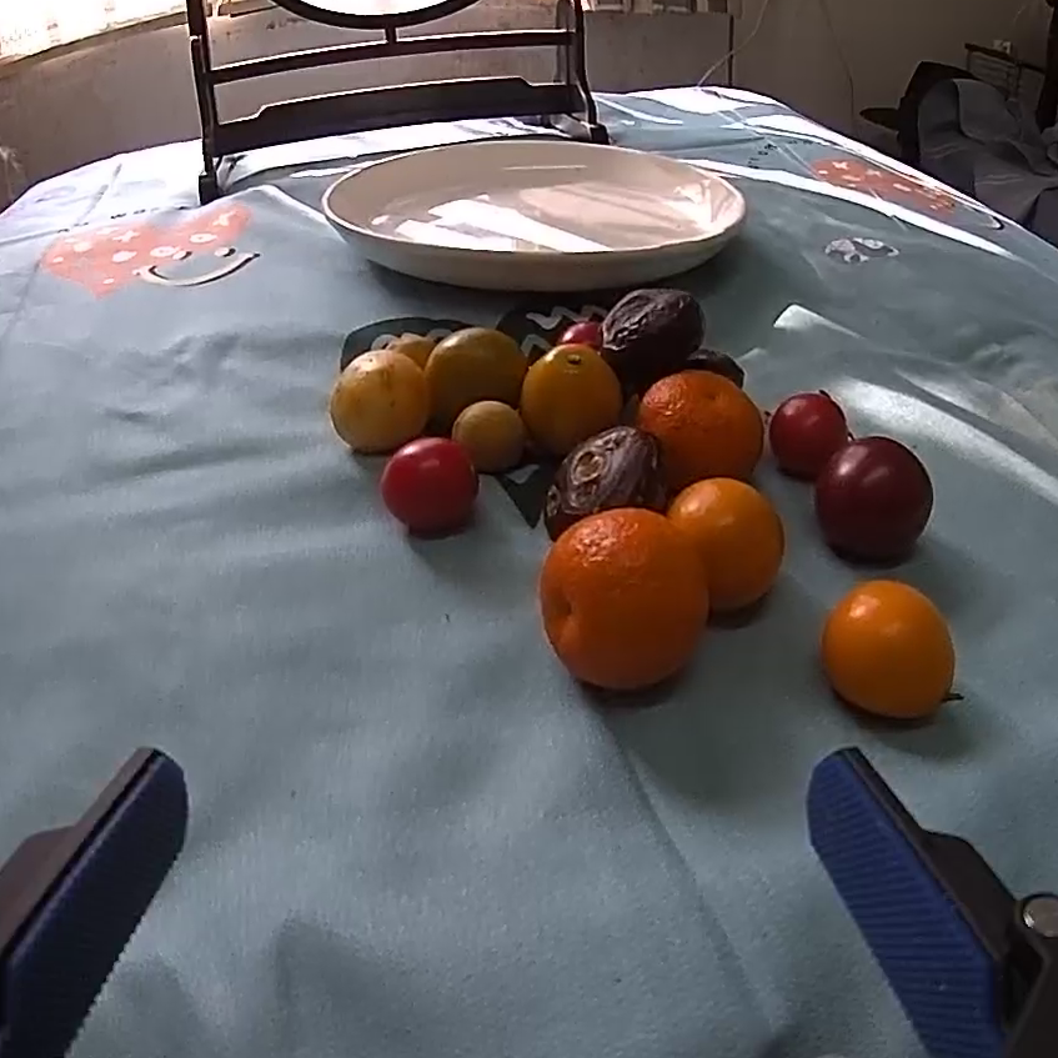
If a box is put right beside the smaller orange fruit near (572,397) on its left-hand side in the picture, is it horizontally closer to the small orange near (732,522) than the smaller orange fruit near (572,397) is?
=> no
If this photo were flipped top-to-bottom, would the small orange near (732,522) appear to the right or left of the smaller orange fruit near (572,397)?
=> right
